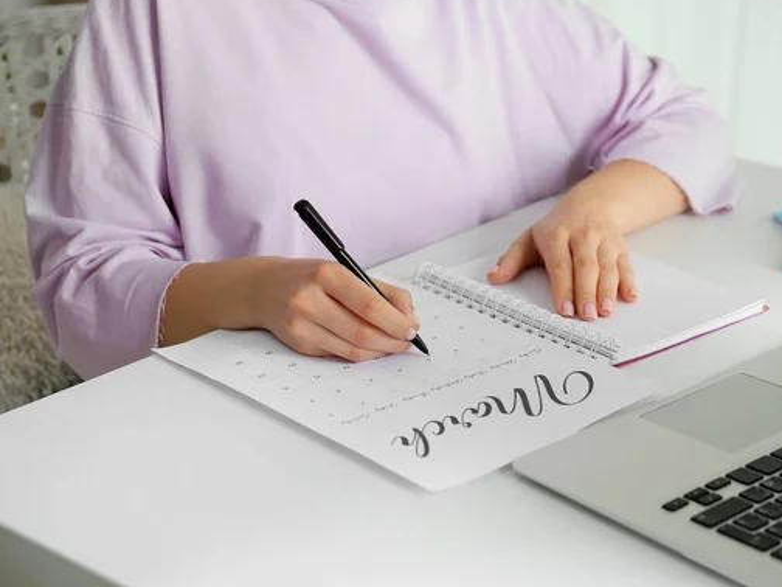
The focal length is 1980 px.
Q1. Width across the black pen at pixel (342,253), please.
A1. ~0.01 m

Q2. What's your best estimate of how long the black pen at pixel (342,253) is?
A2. ~0.14 m

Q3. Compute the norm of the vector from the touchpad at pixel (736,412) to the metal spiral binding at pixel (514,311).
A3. ~0.22 m

